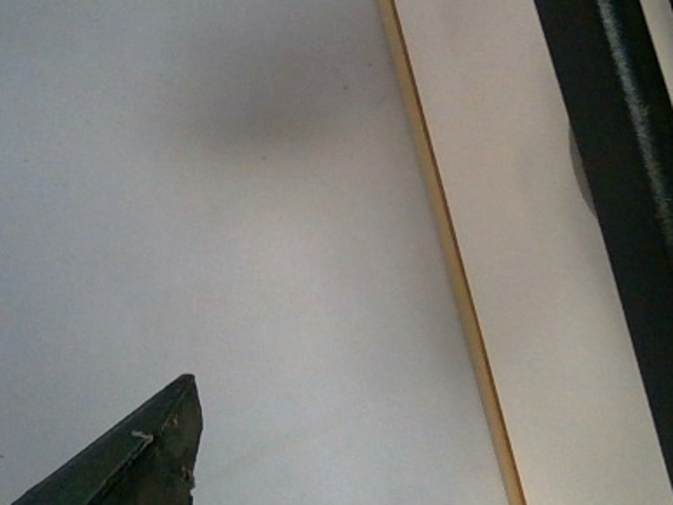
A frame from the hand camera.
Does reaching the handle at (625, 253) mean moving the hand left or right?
With respect to the fingers, the handle at (625, 253) is located on the right.

